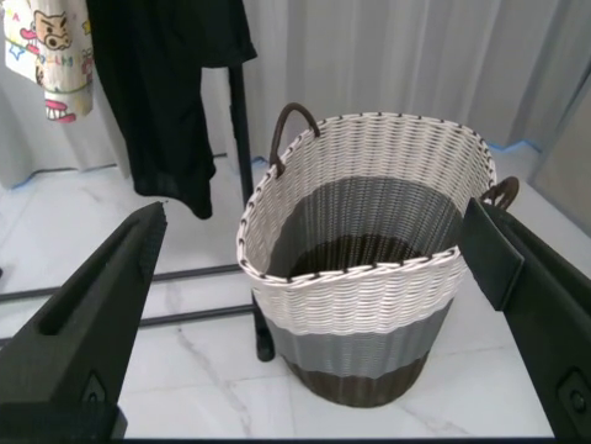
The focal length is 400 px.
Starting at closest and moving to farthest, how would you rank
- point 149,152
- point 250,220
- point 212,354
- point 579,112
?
point 250,220 < point 149,152 < point 212,354 < point 579,112

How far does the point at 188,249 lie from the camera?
44.72 inches

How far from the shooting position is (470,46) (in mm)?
1289

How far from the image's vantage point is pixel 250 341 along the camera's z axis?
91.1 centimetres

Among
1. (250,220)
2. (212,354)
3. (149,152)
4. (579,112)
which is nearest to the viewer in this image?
(250,220)

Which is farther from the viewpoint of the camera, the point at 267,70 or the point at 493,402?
the point at 267,70

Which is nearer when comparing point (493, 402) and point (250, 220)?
point (250, 220)

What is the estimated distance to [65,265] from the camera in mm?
1086

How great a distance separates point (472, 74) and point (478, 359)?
3.121 ft

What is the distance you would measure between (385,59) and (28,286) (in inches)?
49.35

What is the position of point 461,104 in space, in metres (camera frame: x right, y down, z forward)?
(0.587, -0.417, 1.421)

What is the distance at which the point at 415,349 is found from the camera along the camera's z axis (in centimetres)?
65.2

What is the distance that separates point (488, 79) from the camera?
1373mm

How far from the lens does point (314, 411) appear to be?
2.581 feet

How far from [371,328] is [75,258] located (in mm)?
913

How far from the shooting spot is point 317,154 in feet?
2.488

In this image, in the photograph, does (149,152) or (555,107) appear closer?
(149,152)

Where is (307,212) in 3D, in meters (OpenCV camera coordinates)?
(0.024, -0.019, 0.817)

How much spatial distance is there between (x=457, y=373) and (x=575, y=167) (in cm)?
80.6

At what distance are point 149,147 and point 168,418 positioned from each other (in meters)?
0.529

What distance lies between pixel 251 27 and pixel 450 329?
0.991 metres

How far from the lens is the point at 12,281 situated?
1.043 metres

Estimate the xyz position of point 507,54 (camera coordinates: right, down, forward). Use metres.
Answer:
(0.699, -0.550, 1.317)
